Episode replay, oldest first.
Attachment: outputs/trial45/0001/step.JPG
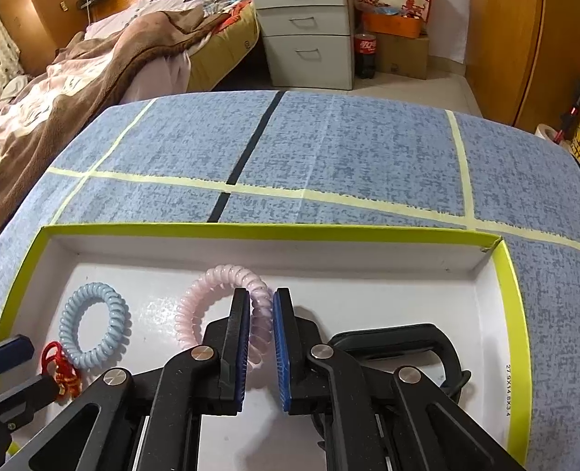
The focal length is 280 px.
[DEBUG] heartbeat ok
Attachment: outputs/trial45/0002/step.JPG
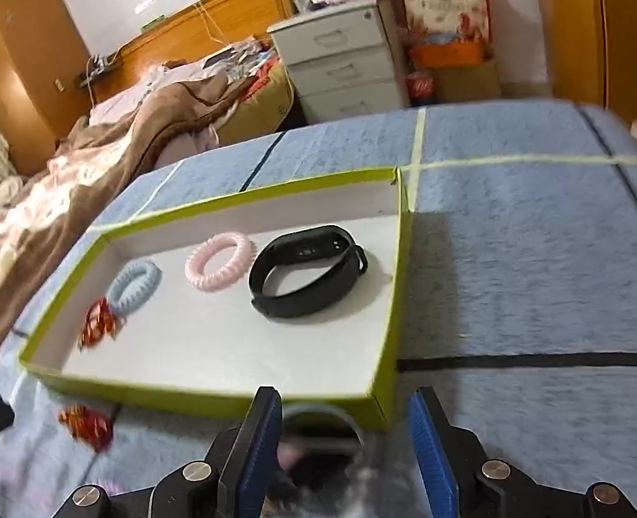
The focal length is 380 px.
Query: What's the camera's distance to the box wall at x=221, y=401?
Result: 14.5 centimetres
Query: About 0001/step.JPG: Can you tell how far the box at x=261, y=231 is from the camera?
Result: 12.4 centimetres
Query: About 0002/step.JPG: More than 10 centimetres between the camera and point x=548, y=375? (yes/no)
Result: Yes
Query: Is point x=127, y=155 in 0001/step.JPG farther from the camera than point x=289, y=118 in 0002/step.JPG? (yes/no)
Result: No
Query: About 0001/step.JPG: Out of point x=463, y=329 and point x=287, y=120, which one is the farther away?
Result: Point x=287, y=120
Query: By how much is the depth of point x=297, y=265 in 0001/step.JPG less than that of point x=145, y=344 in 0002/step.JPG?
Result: 8.8 centimetres
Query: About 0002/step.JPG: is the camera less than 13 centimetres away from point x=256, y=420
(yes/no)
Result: Yes
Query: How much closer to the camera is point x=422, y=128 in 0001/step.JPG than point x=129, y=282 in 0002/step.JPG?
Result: 10.1 centimetres
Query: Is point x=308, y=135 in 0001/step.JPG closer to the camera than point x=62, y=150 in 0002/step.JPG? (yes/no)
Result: Yes
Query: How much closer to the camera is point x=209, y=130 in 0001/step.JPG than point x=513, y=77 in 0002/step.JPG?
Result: 119.9 centimetres
